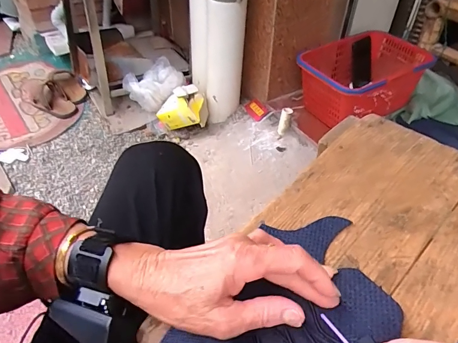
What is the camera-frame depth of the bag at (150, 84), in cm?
120.1
